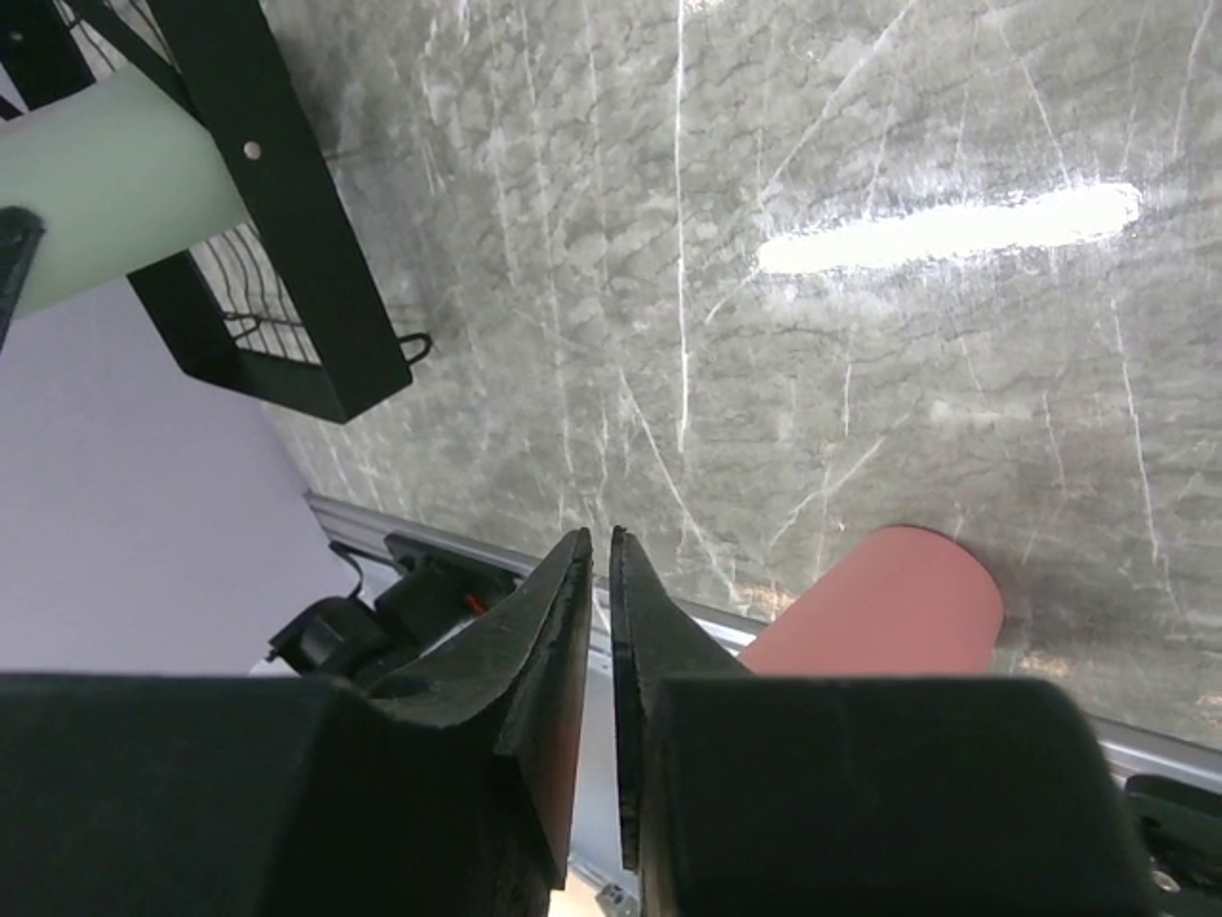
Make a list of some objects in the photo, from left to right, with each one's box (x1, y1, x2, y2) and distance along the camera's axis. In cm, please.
- black metal rack: [0, 0, 432, 422], 57.9 cm
- pale green cylinder: [0, 69, 244, 315], 34.5 cm
- pink cylinder: [741, 527, 1002, 676], 25.3 cm

